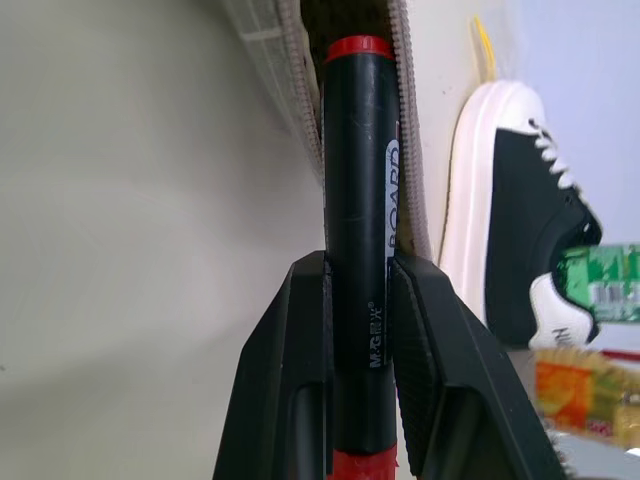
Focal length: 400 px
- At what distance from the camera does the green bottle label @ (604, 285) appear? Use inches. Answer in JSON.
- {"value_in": 11.5}
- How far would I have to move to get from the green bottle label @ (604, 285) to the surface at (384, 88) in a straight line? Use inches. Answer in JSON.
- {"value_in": 11.7}
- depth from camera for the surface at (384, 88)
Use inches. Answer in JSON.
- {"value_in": 3.4}
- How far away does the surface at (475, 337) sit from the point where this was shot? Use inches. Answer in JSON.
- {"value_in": 2.5}
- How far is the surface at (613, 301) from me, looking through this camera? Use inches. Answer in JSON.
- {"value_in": 11.5}
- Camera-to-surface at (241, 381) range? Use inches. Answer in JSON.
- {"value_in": 2.4}
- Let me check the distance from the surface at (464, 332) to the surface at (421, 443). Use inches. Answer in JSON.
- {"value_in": 0.8}
